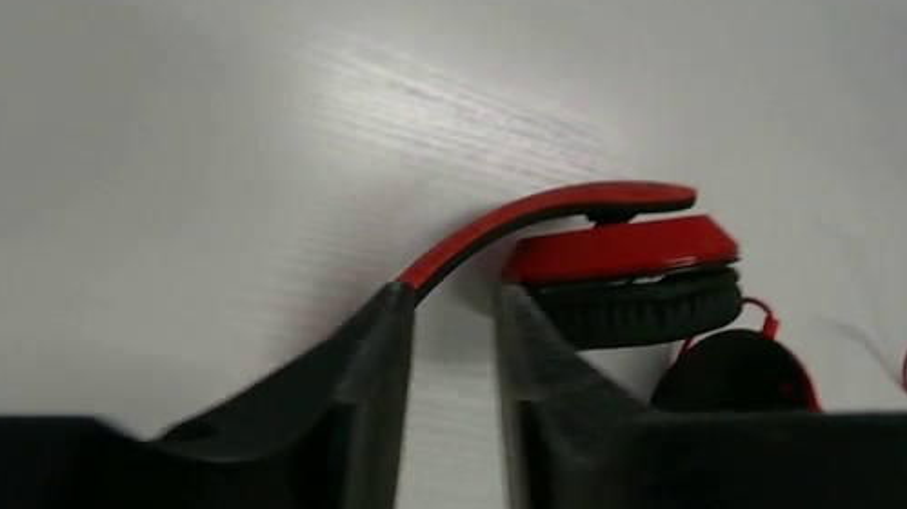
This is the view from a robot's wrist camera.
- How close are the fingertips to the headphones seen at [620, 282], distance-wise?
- around 10.0 centimetres
